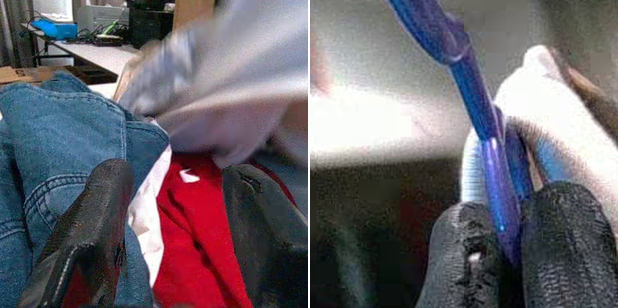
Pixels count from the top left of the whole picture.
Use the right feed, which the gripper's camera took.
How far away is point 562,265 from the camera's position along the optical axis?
0.067 m

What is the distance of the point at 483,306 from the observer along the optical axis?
66mm

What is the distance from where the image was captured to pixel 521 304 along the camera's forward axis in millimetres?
71

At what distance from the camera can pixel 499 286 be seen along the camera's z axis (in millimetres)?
71

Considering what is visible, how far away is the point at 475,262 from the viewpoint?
2.88 inches

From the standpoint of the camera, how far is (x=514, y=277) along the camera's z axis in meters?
0.075

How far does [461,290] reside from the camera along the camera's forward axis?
2.65 inches
